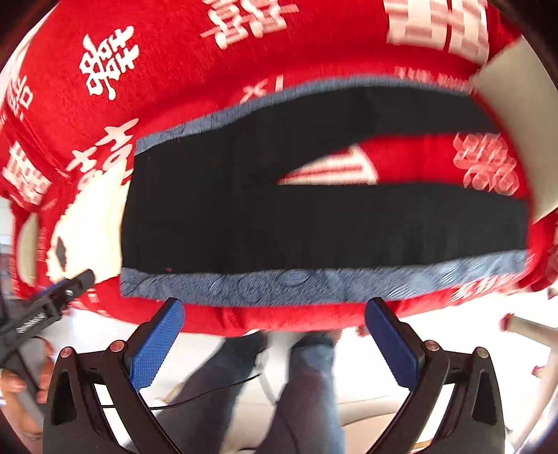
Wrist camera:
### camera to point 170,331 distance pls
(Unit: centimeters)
~9.3 centimeters

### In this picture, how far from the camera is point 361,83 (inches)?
~11.1 inches

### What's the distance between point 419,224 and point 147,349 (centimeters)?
~29.4 centimeters

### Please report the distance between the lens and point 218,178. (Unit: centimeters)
~31.1 centimeters

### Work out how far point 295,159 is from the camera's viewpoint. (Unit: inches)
~11.2 inches

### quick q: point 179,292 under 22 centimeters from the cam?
No

